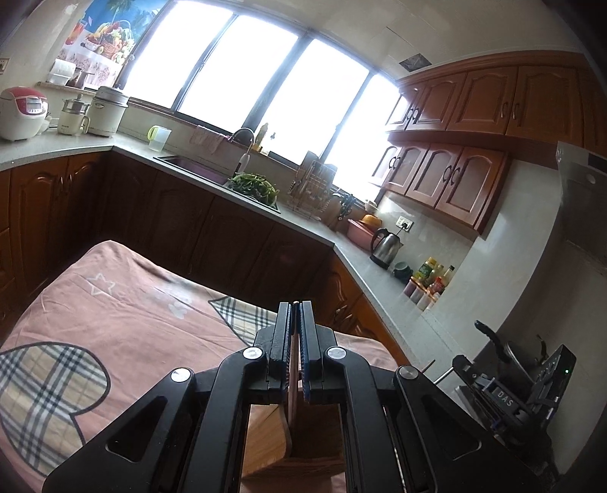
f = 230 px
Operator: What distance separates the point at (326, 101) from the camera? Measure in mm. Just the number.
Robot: 1697
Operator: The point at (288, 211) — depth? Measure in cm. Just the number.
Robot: 148.3
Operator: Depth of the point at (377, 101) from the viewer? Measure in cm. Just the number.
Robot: 172.9
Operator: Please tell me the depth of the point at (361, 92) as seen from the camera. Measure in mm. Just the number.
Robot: 1671
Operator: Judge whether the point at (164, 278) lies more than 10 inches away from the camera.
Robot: yes
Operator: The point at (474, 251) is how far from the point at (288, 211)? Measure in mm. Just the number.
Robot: 1099
